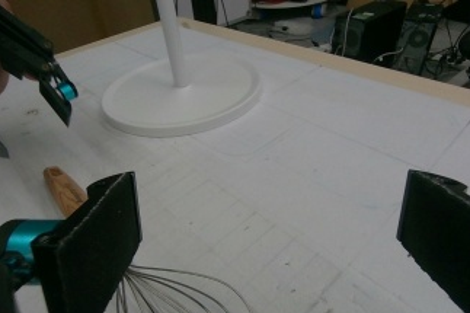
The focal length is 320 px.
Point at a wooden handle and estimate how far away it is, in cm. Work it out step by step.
Location: (69, 195)
Edges: (53, 197), (70, 179)
Size in the image = sqrt((70 - 53)**2 + (197 - 179)**2) = 25 px
True size ~ 2.1 cm
Distance from the camera = focal length * true size / size in the image = 320 * 2.1 / 25 = 26.9 cm
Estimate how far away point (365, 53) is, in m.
1.538
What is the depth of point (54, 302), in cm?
6.1
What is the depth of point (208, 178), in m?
0.286
